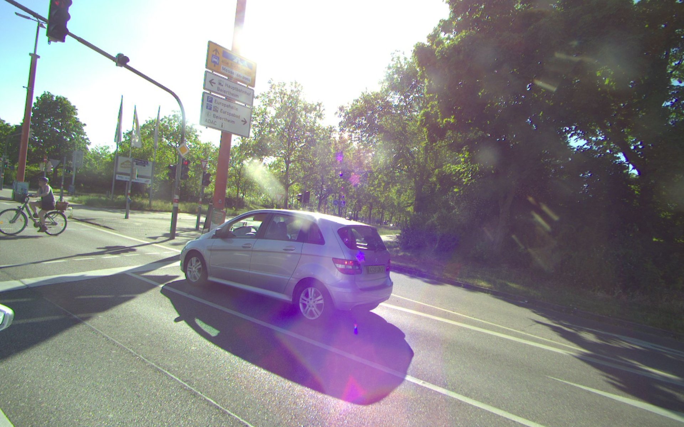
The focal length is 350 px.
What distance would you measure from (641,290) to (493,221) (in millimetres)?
5725

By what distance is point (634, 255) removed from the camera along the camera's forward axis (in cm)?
1084

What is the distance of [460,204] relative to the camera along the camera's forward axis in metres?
19.6

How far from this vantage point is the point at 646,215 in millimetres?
13714

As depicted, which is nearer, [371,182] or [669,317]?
[669,317]

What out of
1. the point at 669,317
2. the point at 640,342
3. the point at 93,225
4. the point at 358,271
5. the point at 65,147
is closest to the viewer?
the point at 358,271

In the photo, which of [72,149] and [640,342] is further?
[72,149]

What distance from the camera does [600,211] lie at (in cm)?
1379

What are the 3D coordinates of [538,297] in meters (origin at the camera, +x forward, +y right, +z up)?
(9.97, 5.52, -2.04)

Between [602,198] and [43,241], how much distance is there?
67.0 ft

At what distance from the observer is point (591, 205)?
45.8 ft

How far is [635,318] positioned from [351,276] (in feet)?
26.3

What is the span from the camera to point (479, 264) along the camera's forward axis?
13940 mm

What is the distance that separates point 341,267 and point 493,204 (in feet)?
45.3

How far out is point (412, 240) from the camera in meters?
17.4

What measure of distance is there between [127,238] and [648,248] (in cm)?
1853

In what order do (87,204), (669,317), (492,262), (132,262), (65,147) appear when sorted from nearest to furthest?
(132,262) < (669,317) < (492,262) < (87,204) < (65,147)

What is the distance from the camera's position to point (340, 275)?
4.95 meters

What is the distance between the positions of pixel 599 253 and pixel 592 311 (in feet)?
11.5

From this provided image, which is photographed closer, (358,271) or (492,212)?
(358,271)

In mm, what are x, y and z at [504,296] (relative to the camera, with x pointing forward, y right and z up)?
(10355, 4735, -2074)

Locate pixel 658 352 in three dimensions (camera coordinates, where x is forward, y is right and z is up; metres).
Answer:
(6.38, 5.72, -2.26)

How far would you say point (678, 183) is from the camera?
9.41 m
